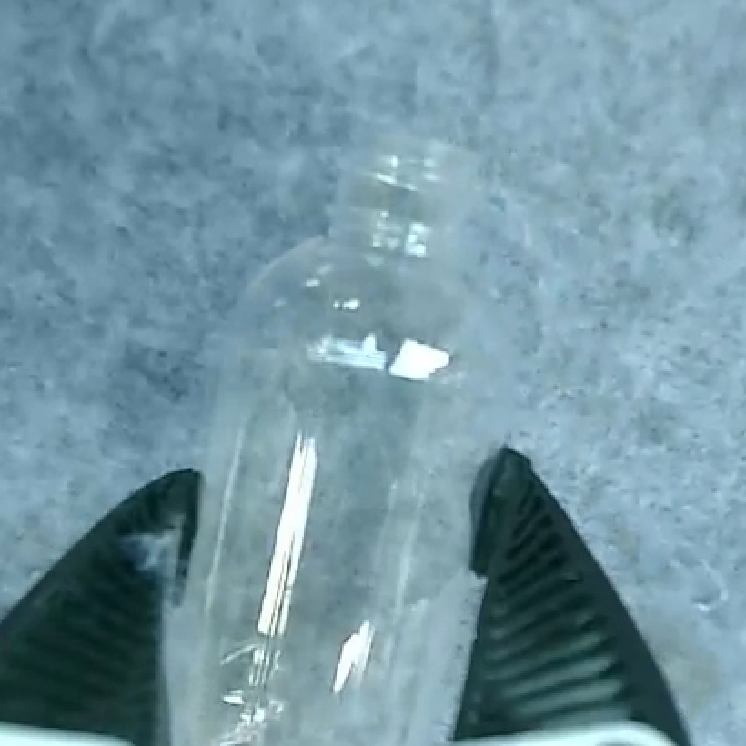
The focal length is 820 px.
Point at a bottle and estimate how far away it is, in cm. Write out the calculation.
Position in the image: (330, 586)
Opposite edges: (210, 444), (470, 478)
Size in the image = √((470 − 210)² + (478 − 444)²) = 262 px
True size ≈ 4.2 cm
Distance = focal length × true size ÷ size in the image = 820 × 4.2 ÷ 262 = 13.1 cm
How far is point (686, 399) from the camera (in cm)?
13.7
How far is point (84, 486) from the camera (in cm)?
13.5
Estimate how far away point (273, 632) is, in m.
0.138
